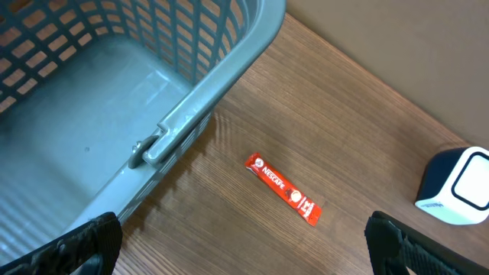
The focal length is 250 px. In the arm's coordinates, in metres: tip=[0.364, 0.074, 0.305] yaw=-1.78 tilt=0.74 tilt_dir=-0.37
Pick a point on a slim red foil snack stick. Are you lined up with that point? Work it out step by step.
Slim red foil snack stick: at (309, 211)
Where the gripper would land, going straight down: (213, 211)
Offset right in the picture ~ 0.163 m
Offset up in the picture ~ 0.003 m
Picture right, in the arm's axes = (cos(yaw), sin(yaw)) = (cos(-1.78), sin(-1.78)) = (-0.208, -0.978)
Picture up, in the arm's axes = (-sin(yaw), cos(yaw)) = (0.978, -0.208)
Move = offset right * picture right + offset up * picture up = 0.163 * (-0.208, -0.978) + 0.003 * (0.978, -0.208) = (-0.031, -0.160) m
New position = tip + move = (0.364, 0.074) + (-0.031, -0.160) = (0.333, -0.086) m
Length of the move = sqrt((-0.031)**2 + (-0.160)**2) = 0.163 m
Lined up (within 0.02 m)? 0.163 >= 0.02, so no
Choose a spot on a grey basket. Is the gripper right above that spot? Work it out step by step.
Grey basket: at (121, 68)
Where the gripper would land, going straight down: (213, 211)
Offset right in the picture ~ -0.166 m
Offset up in the picture ~ 0.230 m
Picture right, in the arm's axes = (cos(yaw), sin(yaw)) = (cos(-1.78), sin(-1.78)) = (-0.208, -0.978)
Picture up, in the arm's axes = (-sin(yaw), cos(yaw)) = (0.978, -0.208)
Move = offset right * picture right + offset up * picture up = -0.166 * (-0.208, -0.978) + 0.230 * (0.978, -0.208) = (0.259, 0.115) m
New position = tip + move = (0.364, 0.074) + (0.259, 0.115) = (0.623, 0.189) m
Length of the move = sqrt(0.259**2 + 0.115**2) = 0.283 m
Lined up (within 0.02 m)? 0.283 >= 0.02, so no
